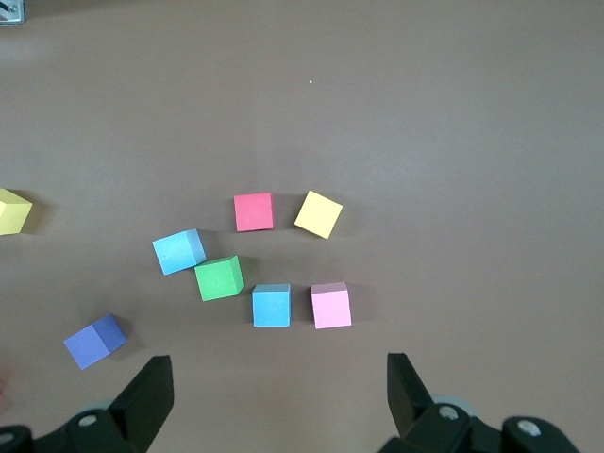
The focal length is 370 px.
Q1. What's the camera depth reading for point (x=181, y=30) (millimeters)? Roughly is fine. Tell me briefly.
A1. The depth of point (x=181, y=30) is 638mm.

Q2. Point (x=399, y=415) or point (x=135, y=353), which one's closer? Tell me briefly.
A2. Point (x=135, y=353) and point (x=399, y=415) differ in depth, and the closer of them is point (x=399, y=415).

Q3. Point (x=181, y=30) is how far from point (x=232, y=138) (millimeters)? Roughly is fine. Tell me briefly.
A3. A straight line from point (x=232, y=138) to point (x=181, y=30) would be 208mm long.

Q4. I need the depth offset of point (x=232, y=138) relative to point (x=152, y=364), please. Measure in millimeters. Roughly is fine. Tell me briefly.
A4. How much farther point (x=232, y=138) is than point (x=152, y=364) from the camera: 515mm.

